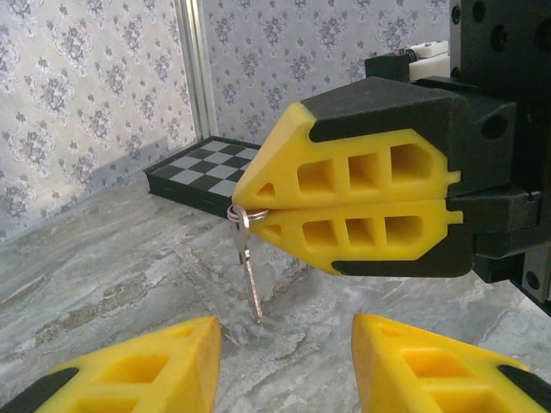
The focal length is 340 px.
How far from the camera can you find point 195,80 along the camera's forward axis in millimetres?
759

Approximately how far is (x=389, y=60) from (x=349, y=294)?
271 millimetres

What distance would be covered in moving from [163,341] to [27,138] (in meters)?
0.56

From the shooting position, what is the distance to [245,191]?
0.10 meters

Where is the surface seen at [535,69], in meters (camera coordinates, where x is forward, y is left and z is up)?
(0.075, -0.058, 0.031)

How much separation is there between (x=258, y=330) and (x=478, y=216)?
0.29 metres

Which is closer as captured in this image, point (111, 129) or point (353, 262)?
point (353, 262)

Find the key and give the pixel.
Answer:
[250,275]

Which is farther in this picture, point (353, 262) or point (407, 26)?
point (407, 26)

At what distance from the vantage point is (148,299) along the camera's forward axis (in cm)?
37.5

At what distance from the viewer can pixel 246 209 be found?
0.10 metres

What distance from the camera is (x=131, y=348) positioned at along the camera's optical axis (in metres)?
0.07

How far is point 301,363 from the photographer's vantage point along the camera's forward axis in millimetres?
306

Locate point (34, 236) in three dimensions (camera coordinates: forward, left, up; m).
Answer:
(0.480, 0.353, -0.042)

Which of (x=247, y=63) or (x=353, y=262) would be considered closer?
(x=353, y=262)

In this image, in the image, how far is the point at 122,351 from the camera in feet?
0.23

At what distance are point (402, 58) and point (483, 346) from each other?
28.7 centimetres

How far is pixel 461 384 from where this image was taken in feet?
0.19
